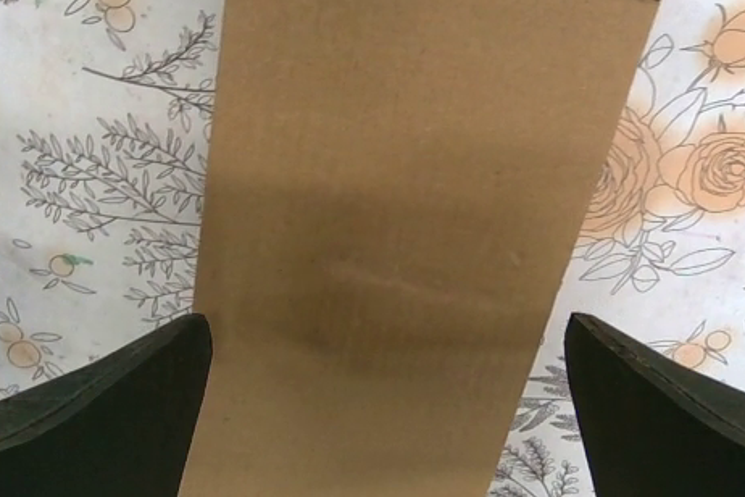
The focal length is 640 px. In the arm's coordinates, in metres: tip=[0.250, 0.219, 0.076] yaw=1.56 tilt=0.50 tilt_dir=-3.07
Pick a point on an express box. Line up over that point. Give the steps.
Express box: pixel (408, 228)
Where the gripper would land: (389, 306)
Error right in the image ≈ 0.005 m
Error up in the image ≈ 0.022 m
Image right, in the arm's axes = (cos(yaw), sin(yaw)) = (cos(1.56), sin(1.56)) = (0.011, 1.000)
Image up, in the arm's axes = (-sin(yaw), cos(yaw)) = (-1.000, 0.011)
Move = error right × image right + error up × image up = 0.005 × (0.011, 1.000) + 0.022 × (-1.000, 0.011) = (-0.022, 0.005) m
New position = tip + move = (0.250, 0.219) + (-0.022, 0.005) = (0.228, 0.224) m
Distance to move = √((-0.022)² + 0.005²) = 0.023 m
Already lined up (within 0.02 m)? 0.023 ≥ 0.02, so no
